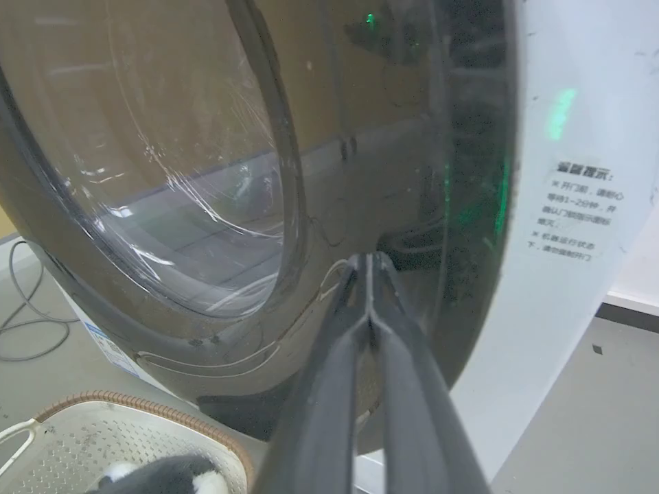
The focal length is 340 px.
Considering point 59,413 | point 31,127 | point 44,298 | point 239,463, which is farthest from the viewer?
point 44,298

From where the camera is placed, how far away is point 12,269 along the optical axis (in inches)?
36.78

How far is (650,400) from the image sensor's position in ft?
1.757

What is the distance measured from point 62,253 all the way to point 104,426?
0.849 feet

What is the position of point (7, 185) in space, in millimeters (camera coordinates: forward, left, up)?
(338, 306, 59)

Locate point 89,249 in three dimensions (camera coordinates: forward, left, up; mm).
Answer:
(347, 232, -2)

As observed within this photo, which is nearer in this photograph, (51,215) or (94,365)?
(51,215)

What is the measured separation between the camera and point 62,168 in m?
0.338

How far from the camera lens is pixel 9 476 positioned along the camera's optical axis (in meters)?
0.390

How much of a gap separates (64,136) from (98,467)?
442mm

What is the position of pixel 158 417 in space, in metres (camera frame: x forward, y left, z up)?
(0.433, 0.211, -0.211)

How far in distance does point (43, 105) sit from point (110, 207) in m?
0.102

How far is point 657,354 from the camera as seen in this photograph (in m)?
0.610

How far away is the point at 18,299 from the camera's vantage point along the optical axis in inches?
33.08

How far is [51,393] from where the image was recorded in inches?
24.67

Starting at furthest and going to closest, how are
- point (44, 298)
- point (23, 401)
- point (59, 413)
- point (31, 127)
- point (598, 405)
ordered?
point (44, 298), point (23, 401), point (598, 405), point (59, 413), point (31, 127)

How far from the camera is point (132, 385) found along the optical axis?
630 millimetres

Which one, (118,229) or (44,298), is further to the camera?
(44,298)

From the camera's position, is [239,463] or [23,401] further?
[23,401]

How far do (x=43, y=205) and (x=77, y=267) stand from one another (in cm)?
6.7

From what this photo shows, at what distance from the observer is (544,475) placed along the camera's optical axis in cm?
46.4

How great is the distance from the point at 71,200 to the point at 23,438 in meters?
0.300

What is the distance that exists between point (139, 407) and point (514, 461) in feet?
1.755
